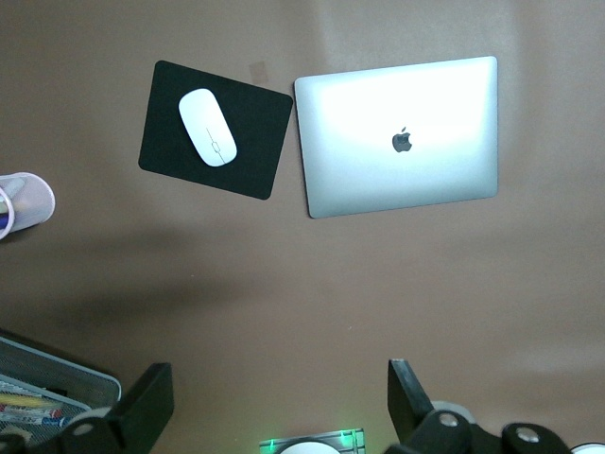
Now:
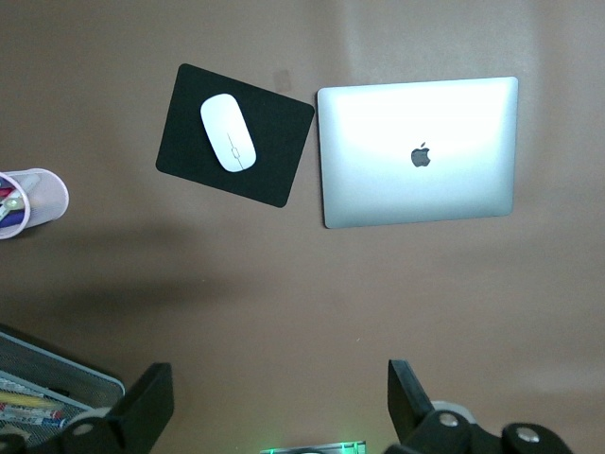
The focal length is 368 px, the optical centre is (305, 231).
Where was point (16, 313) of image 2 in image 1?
[11, 316]
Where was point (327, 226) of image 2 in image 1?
[312, 216]
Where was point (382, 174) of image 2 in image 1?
[364, 161]
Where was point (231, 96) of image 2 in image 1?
[208, 90]
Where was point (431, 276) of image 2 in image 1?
[419, 261]
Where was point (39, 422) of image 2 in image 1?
[39, 422]
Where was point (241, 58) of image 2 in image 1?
[216, 52]
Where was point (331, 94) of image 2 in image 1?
[308, 83]
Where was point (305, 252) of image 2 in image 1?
[292, 243]
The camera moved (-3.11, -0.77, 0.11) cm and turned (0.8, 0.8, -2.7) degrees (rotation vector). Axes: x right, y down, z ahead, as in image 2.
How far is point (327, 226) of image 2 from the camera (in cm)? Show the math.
Same point in image 1: (312, 216)
Lens distortion: small
Corrected for the turn = (312, 216) rotated by (-0.8, -0.8, 2.7) degrees = (307, 221)
Disparity in x = 307 - 327 = -20 px
Pixels from centre = 307 - 305 = 2 px
Depth = (focal length × move right - pixels from centre × move ahead) / disparity = (368 × (-3.11) - 2 × 0.11) / (-20) = (-1144.48 - 0.22) / (-20) = -1144.7 / (-20) = 57.2 cm
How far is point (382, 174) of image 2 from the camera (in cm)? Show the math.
Same point in image 1: (364, 161)
Lens distortion: small
Corrected for the turn = (364, 161) rotated by (-0.8, -0.8, 2.7) degrees = (362, 169)
Disparity in x = 362 - 382 = -20 px
Pixels from centre = 362 - 305 = 57 px
Depth = (focal length × move right - pixels from centre × move ahead) / disparity = (368 × (-3.11) - 57 × 0.11) / (-20) = (-1144.48 - 6.27) / (-20) = -1150.75 / (-20) = 57.5 cm
